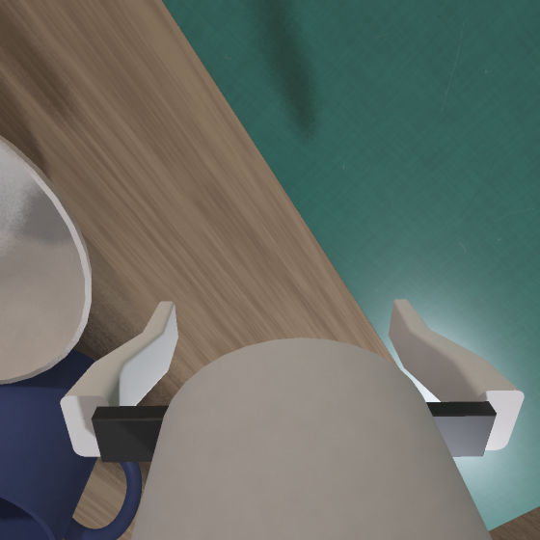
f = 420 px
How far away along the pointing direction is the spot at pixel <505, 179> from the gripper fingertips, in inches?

about 2.2 inches

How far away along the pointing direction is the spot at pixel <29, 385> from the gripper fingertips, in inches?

about 1.3 inches

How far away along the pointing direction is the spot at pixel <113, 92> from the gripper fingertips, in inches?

about 2.4 inches

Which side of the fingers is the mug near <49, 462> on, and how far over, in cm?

left 12.1 centimeters

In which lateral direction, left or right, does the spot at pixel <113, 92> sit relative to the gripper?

left

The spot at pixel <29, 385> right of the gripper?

no

